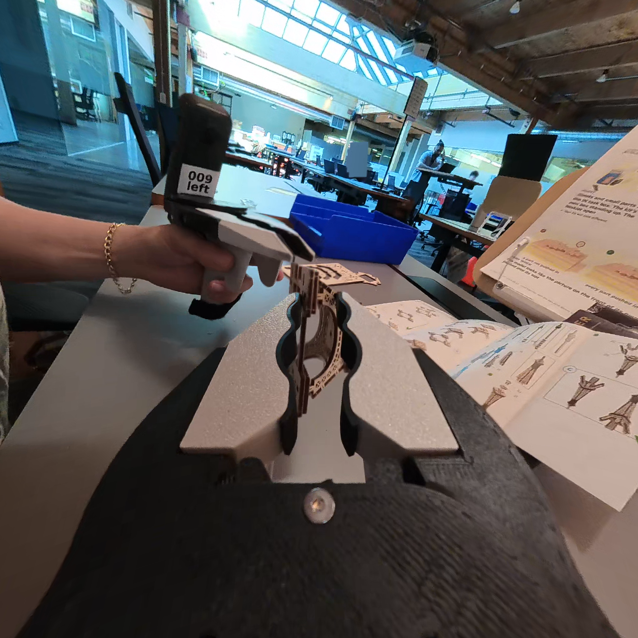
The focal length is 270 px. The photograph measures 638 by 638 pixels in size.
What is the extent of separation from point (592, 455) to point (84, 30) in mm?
6802

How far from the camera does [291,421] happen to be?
73 mm

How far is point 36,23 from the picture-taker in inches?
136.76

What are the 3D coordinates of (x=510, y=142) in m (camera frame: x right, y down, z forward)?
(1.174, -1.080, 1.637)

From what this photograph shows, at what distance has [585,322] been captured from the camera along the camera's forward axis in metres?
0.305

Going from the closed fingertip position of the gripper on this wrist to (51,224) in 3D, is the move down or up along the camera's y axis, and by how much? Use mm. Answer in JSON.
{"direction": "up", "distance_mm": 79}

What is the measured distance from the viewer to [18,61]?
351.3 centimetres

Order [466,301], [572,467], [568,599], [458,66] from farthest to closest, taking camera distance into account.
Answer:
[458,66] > [466,301] > [572,467] > [568,599]

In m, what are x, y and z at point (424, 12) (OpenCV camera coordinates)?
(1.589, -4.636, 4.044)

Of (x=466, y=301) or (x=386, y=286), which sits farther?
(x=466, y=301)

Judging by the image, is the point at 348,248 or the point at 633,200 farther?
the point at 348,248

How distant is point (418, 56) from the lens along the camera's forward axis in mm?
4088

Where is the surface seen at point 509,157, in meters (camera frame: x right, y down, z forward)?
(1.193, -1.010, 1.672)

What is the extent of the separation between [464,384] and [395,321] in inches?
6.08

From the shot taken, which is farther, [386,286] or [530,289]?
[386,286]

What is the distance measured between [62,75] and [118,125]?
2.673 ft

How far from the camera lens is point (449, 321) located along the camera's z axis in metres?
0.451

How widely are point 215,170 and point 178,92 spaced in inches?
228.85

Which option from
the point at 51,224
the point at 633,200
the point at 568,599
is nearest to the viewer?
the point at 568,599

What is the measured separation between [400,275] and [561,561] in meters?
0.683

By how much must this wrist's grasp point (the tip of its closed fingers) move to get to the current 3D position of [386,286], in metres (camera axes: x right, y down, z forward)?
(0.148, -0.057, 0.436)

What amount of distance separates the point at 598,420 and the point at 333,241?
20.48 inches

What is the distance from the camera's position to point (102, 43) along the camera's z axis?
13.628 feet

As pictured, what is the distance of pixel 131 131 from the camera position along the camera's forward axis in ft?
16.129

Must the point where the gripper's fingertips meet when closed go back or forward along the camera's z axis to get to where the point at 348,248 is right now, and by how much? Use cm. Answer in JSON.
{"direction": "forward", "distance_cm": 50.4}

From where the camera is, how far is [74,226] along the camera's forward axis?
27.1 centimetres

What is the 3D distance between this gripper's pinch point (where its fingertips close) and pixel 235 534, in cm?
11.9
